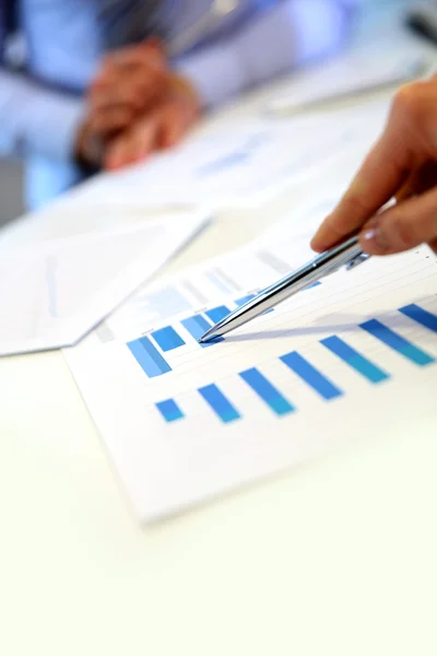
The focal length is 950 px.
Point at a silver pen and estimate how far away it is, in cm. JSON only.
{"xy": [291, 287], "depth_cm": 51.3}
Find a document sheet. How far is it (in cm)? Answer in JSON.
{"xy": [245, 160], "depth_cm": 79.7}
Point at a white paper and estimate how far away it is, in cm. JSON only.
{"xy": [347, 79], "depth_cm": 94.4}
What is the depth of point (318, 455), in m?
0.45
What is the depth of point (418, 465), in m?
0.44
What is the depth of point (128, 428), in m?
0.48
